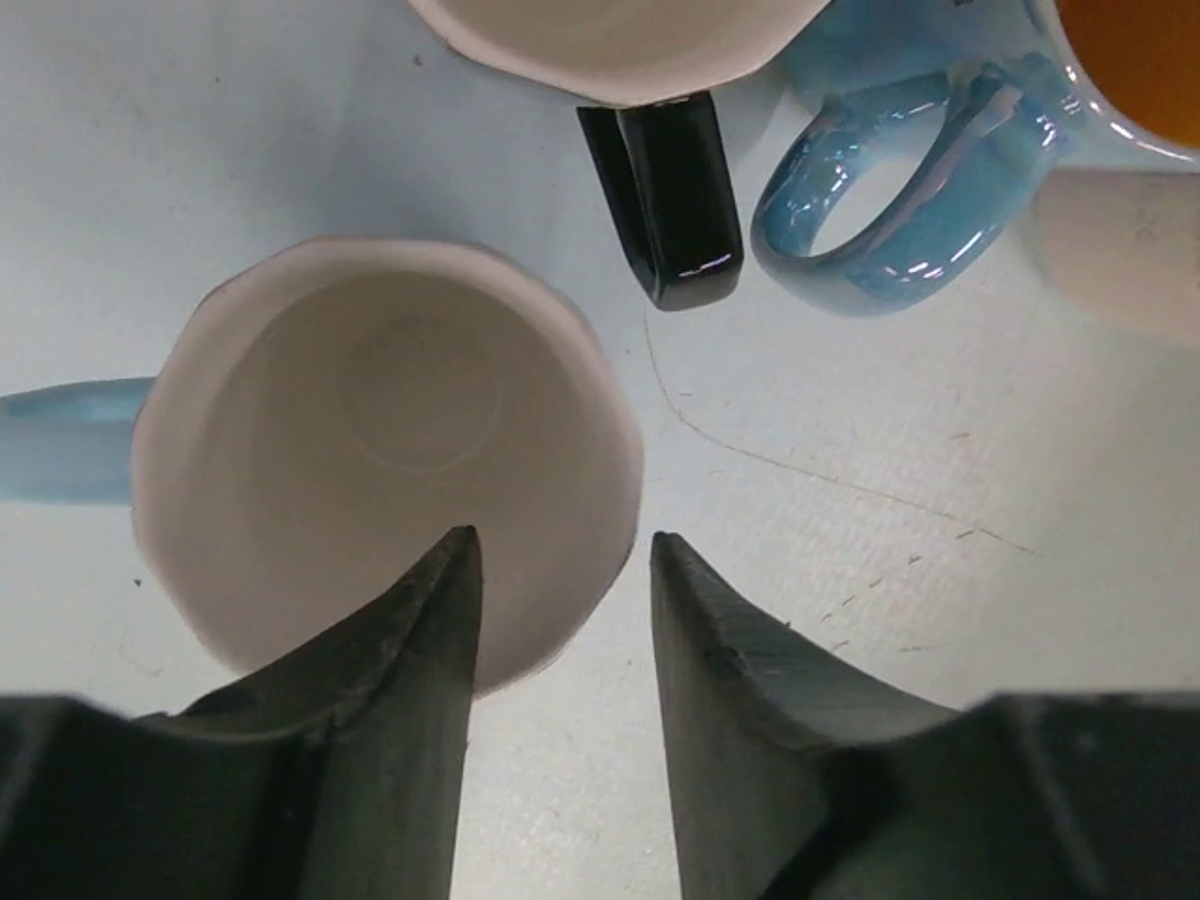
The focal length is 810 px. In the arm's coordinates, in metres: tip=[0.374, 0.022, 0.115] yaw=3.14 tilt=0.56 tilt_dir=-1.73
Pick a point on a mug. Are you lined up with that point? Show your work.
Mug: at (1015, 55)
Spot straight below the gripper: (562, 549)
Offset right in the image ≈ 0.071 m
Offset up in the image ≈ 0.082 m
Image right, in the arm's axes = (cos(yaw), sin(yaw)) = (cos(3.14), sin(3.14)) = (-1.000, 0.002)
Image up, in the arm's axes = (-sin(yaw), cos(yaw)) = (-0.002, -1.000)
Move = offset right * image right + offset up * image up = 0.071 * (-1.000, 0.002) + 0.082 * (-0.002, -1.000) = (-0.071, -0.082) m
New position = tip + move = (0.374, 0.022) + (-0.071, -0.082) = (0.303, -0.060) m
Distance to move = sqrt((-0.071)^2 + (-0.082)^2) = 0.108 m
Lined up (within 0.02 m)? 0.108 >= 0.02, so no
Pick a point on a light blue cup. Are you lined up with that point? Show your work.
Light blue cup: at (900, 64)
Spot straight below the gripper: (562, 549)
Offset right in the image ≈ 0.074 m
Offset up in the image ≈ 0.086 m
Image right, in the arm's axes = (cos(yaw), sin(yaw)) = (cos(3.14), sin(3.14)) = (-1.000, 0.002)
Image up, in the arm's axes = (-sin(yaw), cos(yaw)) = (-0.002, -1.000)
Move = offset right * image right + offset up * image up = 0.074 * (-1.000, 0.002) + 0.086 * (-0.002, -1.000) = (-0.074, -0.086) m
New position = tip + move = (0.374, 0.022) + (-0.074, -0.086) = (0.300, -0.064) m
Distance to move = sqrt((-0.074)^2 + (-0.086)^2) = 0.113 m
Lined up (within 0.02 m)? 0.113 >= 0.02, so no
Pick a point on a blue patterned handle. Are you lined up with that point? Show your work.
Blue patterned handle: at (994, 154)
Spot straight below the gripper: (562, 549)
Offset right in the image ≈ 0.072 m
Offset up in the image ≈ 0.068 m
Image right, in the arm's axes = (cos(yaw), sin(yaw)) = (cos(3.14), sin(3.14)) = (-1.000, 0.002)
Image up, in the arm's axes = (-sin(yaw), cos(yaw)) = (-0.002, -1.000)
Move = offset right * image right + offset up * image up = 0.072 * (-1.000, 0.002) + 0.068 * (-0.002, -1.000) = (-0.072, -0.068) m
New position = tip + move = (0.374, 0.022) + (-0.072, -0.068) = (0.302, -0.046) m
Distance to move = sqrt((-0.072)^2 + (-0.068)^2) = 0.099 m
Lined up (within 0.02 m)? 0.099 >= 0.02, so no
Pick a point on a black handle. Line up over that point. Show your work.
Black handle: at (657, 149)
Spot straight below the gripper: (562, 549)
Offset right in the image ≈ 0.016 m
Offset up in the image ≈ 0.069 m
Image right, in the arm's axes = (cos(yaw), sin(yaw)) = (cos(3.14), sin(3.14)) = (-1.000, 0.002)
Image up, in the arm's axes = (-sin(yaw), cos(yaw)) = (-0.002, -1.000)
Move = offset right * image right + offset up * image up = 0.016 * (-1.000, 0.002) + 0.069 * (-0.002, -1.000) = (-0.016, -0.069) m
New position = tip + move = (0.374, 0.022) + (-0.016, -0.069) = (0.358, -0.047) m
Distance to move = sqrt((-0.016)^2 + (-0.069)^2) = 0.071 m
Lined up before the move (within 0.02 m)? 0.071 >= 0.02, so no
